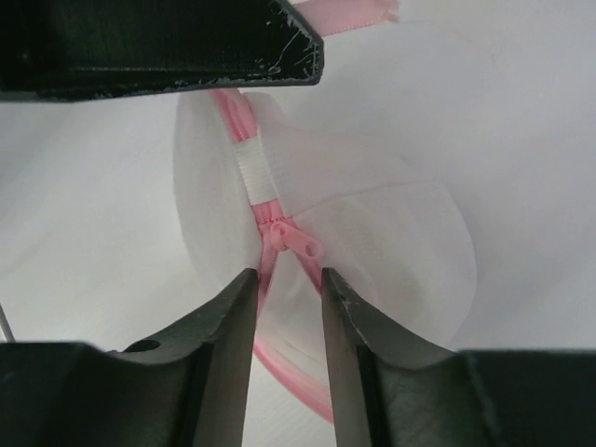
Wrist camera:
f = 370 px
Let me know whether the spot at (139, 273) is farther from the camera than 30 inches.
no
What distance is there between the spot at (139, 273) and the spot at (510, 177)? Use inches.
roughly 12.1 inches
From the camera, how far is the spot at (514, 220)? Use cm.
Roughly 25.0 centimeters from the viewpoint.
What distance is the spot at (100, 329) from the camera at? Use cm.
Roughly 32.1 centimeters.
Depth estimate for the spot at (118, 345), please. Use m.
About 0.313 meters.
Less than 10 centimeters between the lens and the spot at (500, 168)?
no
